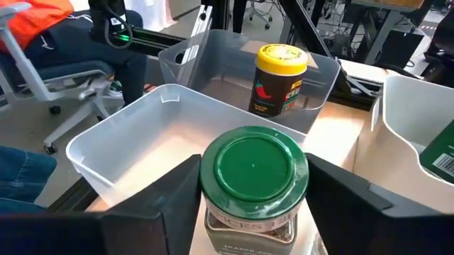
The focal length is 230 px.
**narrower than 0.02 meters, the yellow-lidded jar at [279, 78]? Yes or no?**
no

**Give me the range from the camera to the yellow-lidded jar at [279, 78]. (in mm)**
217 millimeters

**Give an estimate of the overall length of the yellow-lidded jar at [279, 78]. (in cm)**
7.3 centimeters

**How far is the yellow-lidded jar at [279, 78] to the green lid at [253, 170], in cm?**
14.8 centimeters

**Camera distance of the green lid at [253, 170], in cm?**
8.9 centimeters

